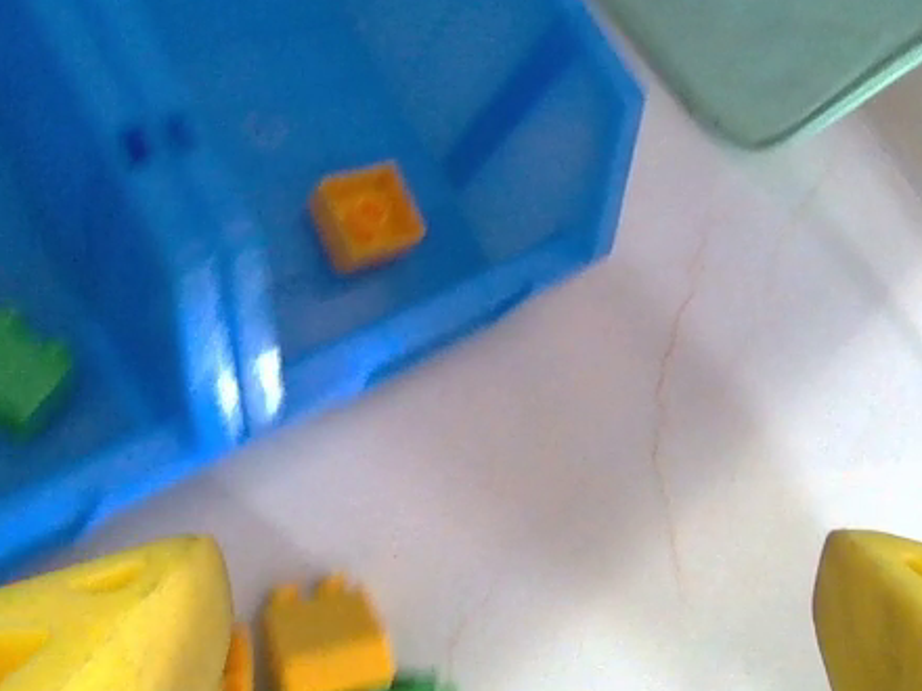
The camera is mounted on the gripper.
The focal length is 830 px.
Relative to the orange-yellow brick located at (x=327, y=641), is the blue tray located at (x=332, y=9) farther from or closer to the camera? farther
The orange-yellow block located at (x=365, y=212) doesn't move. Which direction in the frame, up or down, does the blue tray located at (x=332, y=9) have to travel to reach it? down
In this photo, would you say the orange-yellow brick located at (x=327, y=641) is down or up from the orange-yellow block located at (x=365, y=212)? down
